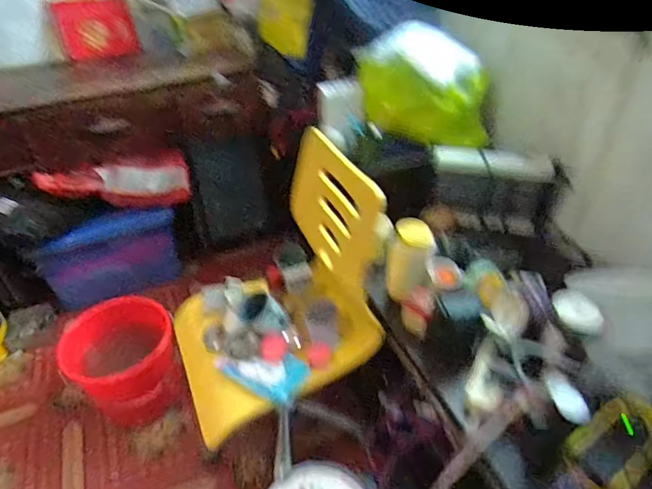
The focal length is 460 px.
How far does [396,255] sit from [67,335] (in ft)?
3.648

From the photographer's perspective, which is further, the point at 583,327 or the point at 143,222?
the point at 143,222

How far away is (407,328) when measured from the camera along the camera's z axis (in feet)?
3.675

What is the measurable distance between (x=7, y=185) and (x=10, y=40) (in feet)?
2.445

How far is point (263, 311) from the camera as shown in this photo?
1.084 m

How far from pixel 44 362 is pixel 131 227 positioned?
66.9cm

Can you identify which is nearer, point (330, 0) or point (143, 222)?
point (330, 0)

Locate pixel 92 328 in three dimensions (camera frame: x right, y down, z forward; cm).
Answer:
(-77.7, 27.8, 152.6)

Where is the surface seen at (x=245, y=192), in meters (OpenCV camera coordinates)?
(-0.372, -0.239, 2.112)

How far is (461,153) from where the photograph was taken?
1340 mm

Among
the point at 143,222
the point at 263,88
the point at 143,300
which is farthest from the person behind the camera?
the point at 143,222

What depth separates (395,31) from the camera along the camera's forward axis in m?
1.468

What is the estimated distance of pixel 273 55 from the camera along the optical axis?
1.762m

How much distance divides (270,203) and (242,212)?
0.452 feet

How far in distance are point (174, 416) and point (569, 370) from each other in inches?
47.77

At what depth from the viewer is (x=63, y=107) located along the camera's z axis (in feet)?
5.371

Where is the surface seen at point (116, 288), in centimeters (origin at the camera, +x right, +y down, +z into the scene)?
(-97.7, 20.5, 214.0)

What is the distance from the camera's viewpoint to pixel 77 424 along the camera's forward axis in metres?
1.584

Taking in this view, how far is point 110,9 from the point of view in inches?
78.51

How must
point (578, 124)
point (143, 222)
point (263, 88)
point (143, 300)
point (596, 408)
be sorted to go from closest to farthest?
point (596, 408), point (578, 124), point (143, 300), point (263, 88), point (143, 222)

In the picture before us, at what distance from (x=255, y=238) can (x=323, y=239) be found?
43.43 inches

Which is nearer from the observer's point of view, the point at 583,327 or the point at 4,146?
the point at 583,327

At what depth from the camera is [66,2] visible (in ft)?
6.381
